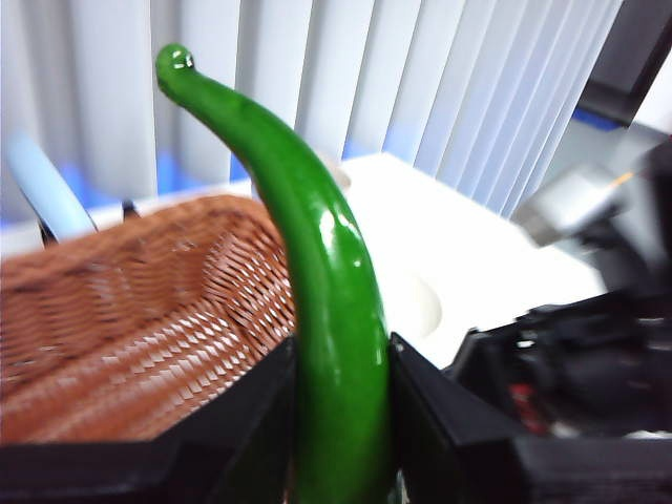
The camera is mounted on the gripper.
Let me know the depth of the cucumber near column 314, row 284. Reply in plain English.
About 11.2 centimetres from the camera.
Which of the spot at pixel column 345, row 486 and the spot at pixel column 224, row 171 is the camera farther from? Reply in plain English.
It's the spot at pixel column 224, row 171.
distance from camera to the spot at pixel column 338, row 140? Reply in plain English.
Around 96.2 centimetres.
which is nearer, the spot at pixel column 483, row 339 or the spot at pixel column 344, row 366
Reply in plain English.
The spot at pixel column 344, row 366 is closest.
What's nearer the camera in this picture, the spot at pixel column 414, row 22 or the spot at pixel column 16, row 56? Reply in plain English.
That would be the spot at pixel column 16, row 56.
